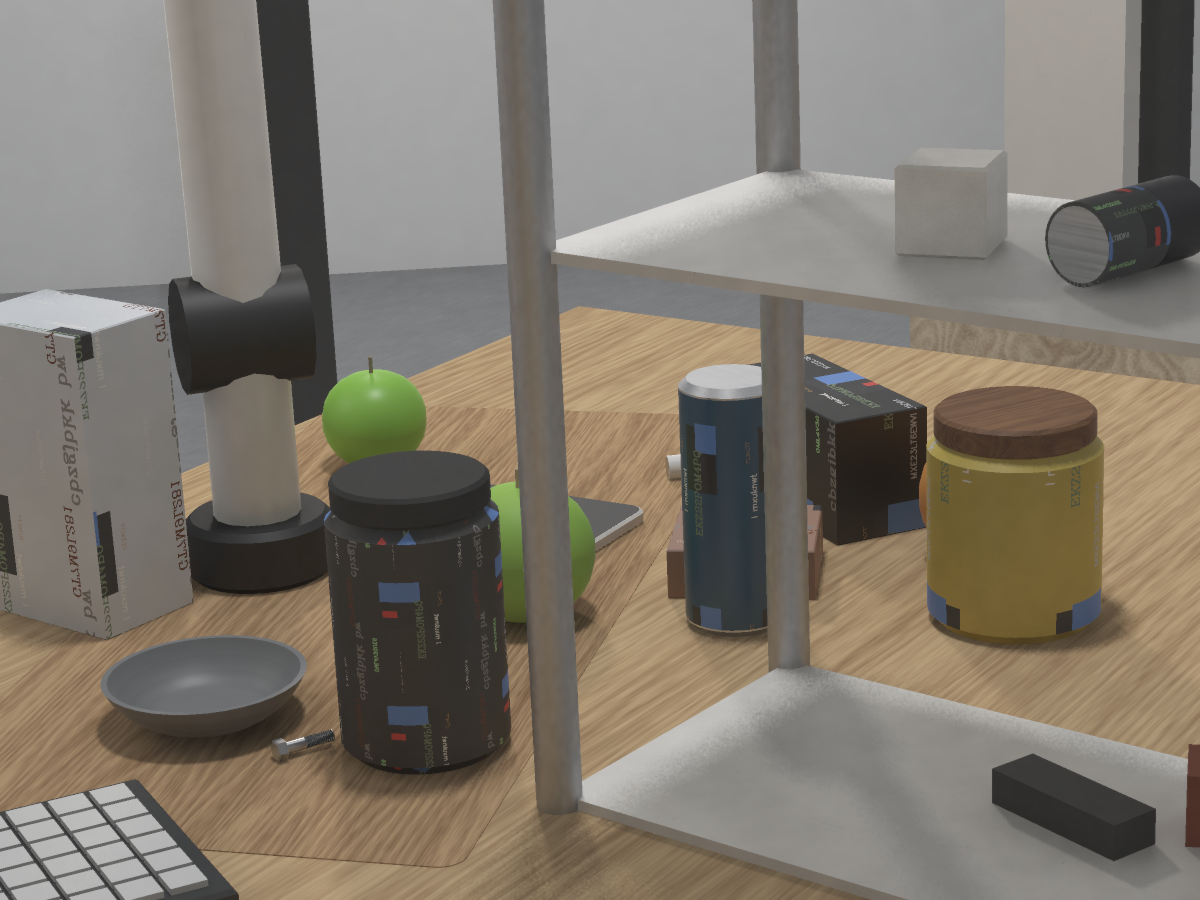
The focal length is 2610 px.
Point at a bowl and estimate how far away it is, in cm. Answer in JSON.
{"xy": [204, 684], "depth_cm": 130.7}
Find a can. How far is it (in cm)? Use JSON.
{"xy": [723, 499], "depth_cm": 132.7}
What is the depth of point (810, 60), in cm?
485.2
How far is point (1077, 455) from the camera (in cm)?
130.5
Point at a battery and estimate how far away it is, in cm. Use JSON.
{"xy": [1124, 231], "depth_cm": 98.2}
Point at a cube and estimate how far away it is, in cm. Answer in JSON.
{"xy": [951, 203], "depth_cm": 103.8}
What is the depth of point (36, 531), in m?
1.395
